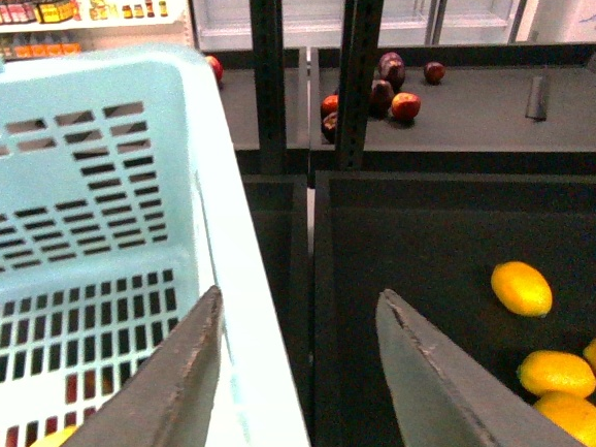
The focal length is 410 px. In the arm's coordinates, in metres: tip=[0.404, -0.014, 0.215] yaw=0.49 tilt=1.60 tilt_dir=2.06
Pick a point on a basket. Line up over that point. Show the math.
Basket: pixel (93, 210)
Going straight down, the gripper lands at: (300, 444)
Offset right in the image ≈ -0.152 m
Offset up in the image ≈ 0.209 m
Image right, in the arm's axes = (cos(yaw), sin(yaw)) = (cos(0.49), sin(0.49)) = (0.882, 0.471)
Image up, in the arm's axes = (-sin(yaw), cos(yaw)) = (-0.471, 0.882)
Move = offset right * image right + offset up * image up = -0.152 * (0.882, 0.471) + 0.209 * (-0.471, 0.882) = (-0.233, 0.113) m
Target = tip + move = (0.404, -0.014) + (-0.233, 0.113) = (0.171, 0.099) m
Distance to move = sqrt((-0.233)^2 + 0.113^2) = 0.259 m
Lined up to begin with (within 0.02 m)? 0.259 >= 0.02, so no
